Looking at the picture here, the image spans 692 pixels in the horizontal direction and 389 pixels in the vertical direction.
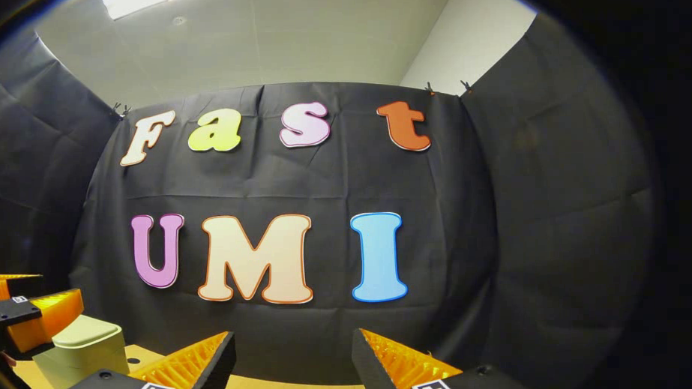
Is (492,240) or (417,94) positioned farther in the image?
(417,94)

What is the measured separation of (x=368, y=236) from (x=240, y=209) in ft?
1.383

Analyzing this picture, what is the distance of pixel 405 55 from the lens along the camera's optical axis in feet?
6.285

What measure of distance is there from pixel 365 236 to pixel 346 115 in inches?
21.79

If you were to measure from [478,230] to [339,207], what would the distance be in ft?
1.684

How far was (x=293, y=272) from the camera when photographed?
2.137 feet

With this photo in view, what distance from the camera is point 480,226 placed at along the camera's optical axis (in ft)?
2.529

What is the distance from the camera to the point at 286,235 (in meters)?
0.697

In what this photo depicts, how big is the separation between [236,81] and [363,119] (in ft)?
6.219

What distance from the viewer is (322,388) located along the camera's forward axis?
502mm

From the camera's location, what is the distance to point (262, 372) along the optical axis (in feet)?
1.694

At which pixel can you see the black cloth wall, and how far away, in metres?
(489, 249), 0.742 metres

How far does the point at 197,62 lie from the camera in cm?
165.0

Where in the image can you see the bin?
(85,353)

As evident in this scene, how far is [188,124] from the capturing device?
865mm

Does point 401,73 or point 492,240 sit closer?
point 492,240

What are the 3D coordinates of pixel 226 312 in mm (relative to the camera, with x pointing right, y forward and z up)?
(-352, 581, -409)

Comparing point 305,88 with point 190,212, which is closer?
point 190,212

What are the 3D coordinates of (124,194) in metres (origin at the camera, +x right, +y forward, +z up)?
(-0.921, 0.692, 0.040)
